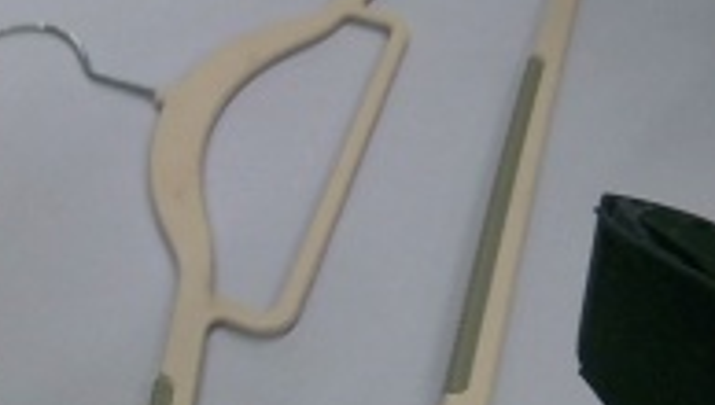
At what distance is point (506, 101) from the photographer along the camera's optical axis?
0.311 metres

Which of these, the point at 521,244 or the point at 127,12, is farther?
the point at 127,12

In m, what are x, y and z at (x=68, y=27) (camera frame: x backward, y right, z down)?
(-0.300, -0.114, -0.069)

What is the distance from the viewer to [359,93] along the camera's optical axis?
11.87 inches

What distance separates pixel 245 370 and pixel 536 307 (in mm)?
90

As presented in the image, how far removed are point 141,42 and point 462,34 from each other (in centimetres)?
12.8

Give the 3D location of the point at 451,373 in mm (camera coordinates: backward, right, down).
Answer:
(-234, 25, 48)

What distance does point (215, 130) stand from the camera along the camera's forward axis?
278mm

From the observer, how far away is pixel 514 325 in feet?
0.816

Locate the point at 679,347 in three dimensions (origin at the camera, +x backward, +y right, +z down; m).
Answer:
(-0.088, 0.031, 0.015)

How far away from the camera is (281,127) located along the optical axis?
0.933 ft

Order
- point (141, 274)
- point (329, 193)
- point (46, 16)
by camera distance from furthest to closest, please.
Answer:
1. point (46, 16)
2. point (329, 193)
3. point (141, 274)

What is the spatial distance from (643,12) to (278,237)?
197 mm

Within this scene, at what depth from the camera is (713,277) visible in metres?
0.085

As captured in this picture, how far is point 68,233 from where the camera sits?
240mm

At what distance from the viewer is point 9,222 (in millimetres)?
239

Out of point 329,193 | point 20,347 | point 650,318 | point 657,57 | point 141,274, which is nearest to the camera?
point 650,318

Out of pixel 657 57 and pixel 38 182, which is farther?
pixel 657 57

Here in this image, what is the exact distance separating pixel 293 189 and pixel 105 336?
80 millimetres

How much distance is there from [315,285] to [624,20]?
19.0 cm

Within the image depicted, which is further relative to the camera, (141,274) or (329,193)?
(329,193)

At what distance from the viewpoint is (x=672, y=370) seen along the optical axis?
0.089 meters

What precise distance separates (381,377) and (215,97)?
11.9 centimetres
